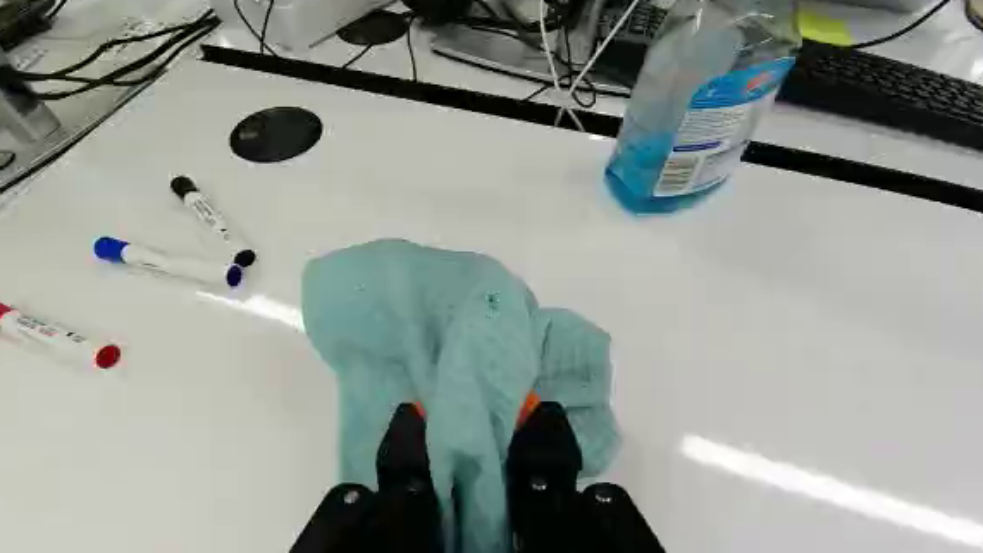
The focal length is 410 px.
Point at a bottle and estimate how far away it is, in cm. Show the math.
Location: (720, 59)
Edges: (666, 16), (782, 77)
Size in pixels = sqrt((782 - 666)^2 + (77 - 16)^2) = 131 px
Real size ≈ 8.8 cm
Distance = focal length * real size / size in pixels = 410 * 8.8 / 131 = 27.5 cm
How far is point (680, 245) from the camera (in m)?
0.335
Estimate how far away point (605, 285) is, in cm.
31.4
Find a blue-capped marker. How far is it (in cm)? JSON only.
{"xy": [119, 252], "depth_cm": 31.6}
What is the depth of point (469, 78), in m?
0.452
